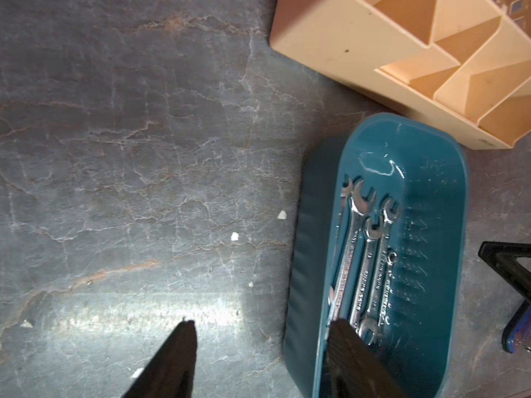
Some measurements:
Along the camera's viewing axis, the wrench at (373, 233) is 29 centimeters out.
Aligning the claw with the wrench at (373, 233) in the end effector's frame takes 12 centimeters right and 9 centimeters down.
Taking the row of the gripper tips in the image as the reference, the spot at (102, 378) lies below it.
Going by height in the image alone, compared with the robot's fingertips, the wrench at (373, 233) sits higher.
